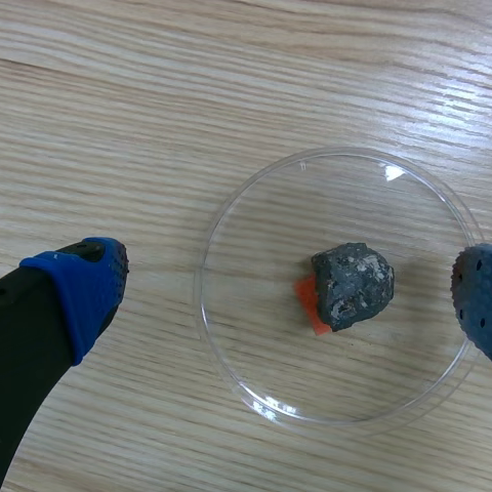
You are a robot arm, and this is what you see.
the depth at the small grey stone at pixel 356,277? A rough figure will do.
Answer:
approx. 0.12 m
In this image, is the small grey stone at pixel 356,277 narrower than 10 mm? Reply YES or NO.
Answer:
NO
